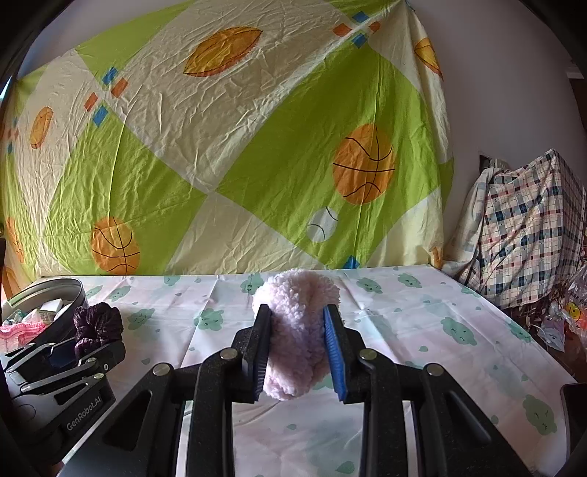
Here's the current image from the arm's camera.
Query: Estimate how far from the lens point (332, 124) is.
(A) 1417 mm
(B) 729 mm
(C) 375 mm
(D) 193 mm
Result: C
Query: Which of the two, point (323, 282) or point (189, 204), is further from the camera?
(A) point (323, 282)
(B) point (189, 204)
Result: B
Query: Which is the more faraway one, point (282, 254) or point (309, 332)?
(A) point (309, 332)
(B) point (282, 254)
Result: B
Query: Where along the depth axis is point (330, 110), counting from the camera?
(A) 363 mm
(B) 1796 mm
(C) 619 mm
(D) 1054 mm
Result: A
